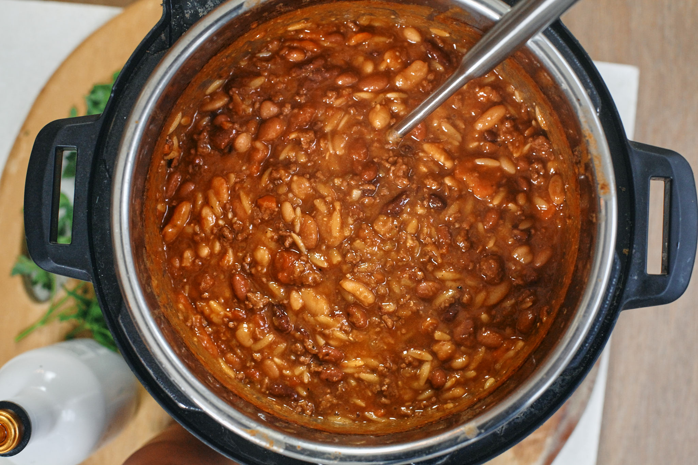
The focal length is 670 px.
[request] Estimate the true distance between the spot at (250, 385) and the pinto bean at (177, 221). In centimeters, please. Answer in a sentence.
[reply] The distance separating the spot at (250, 385) and the pinto bean at (177, 221) is roughly 8.4 centimetres.
[request] What depth does the camera see the pinto bean at (177, 221) at? In centimeters, please. Answer in a sentence.
[reply] The camera is separated from the pinto bean at (177, 221) by 31.0 centimetres.
[request] distance camera the spot at (302, 62)
In centimeters, please. Answer in a sentence.
[reply] The spot at (302, 62) has a depth from the camera of 31.5 centimetres.
[request] How far away does the spot at (250, 385) sit from the point where this was shot? In centimeters, please. Answer in a sentence.
[reply] From where the picture was taken, the spot at (250, 385) is about 31.6 centimetres away.
[request] What's the depth of the spot at (195, 263) in this frame? In centimeters, please. Answer in a sentence.
[reply] In camera coordinates, the spot at (195, 263) has a depth of 31.2 centimetres.
[request] Depth estimate for the spot at (504, 334), please. In centimeters, please. Answer in a sentence.
[reply] The camera's distance to the spot at (504, 334) comes out to 31.8 centimetres.
